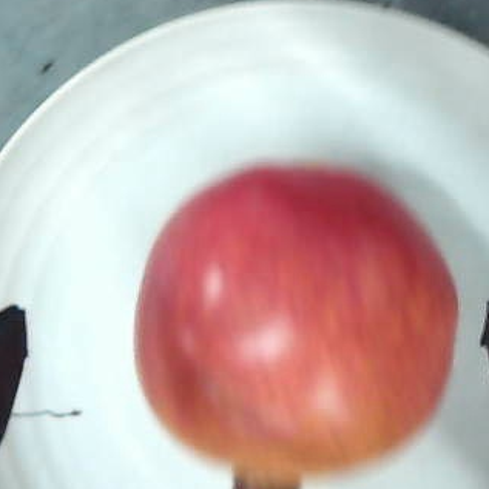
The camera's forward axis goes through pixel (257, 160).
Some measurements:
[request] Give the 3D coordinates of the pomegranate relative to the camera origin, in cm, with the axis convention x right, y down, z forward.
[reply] [0.7, 3.2, 14.4]
